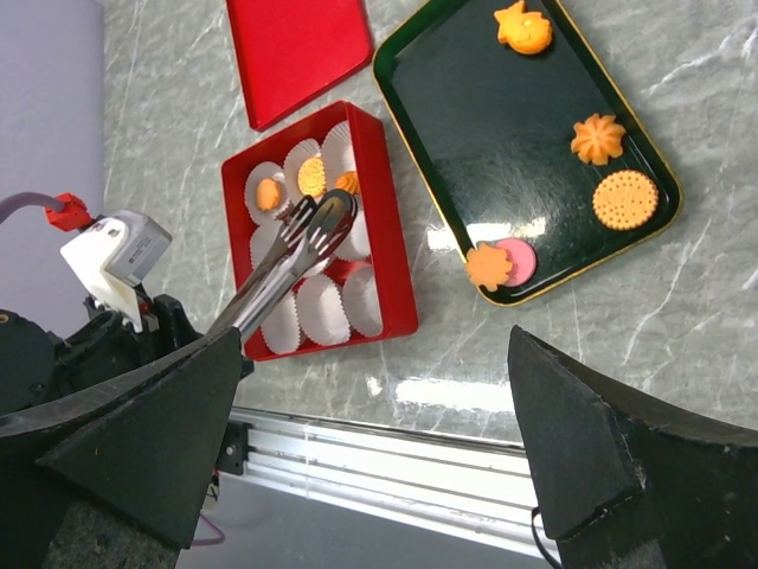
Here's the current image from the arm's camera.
Without moving the gripper, would the dark tray at pixel (x=498, y=142) need to be moved left to get in line with it?
A) No
B) Yes
Answer: B)
Which way along the image's horizontal axis does the dark tray at pixel (x=498, y=142) need to go to meet the cookies at pixel (x=312, y=178)? Choose left or right.
A) right
B) left
Answer: B)
Does going left move the gripper away from the red box at pixel (x=396, y=238)?
A) No
B) Yes
Answer: B)
Relative to the red box at pixel (x=396, y=238), is the dark tray at pixel (x=498, y=142) up or down in the image?
A) down
B) up
Answer: B)
Would going 60 centimetres forward take the gripper's fingertips beyond the cookies at pixel (x=312, y=178)?
A) Yes
B) No
Answer: A)
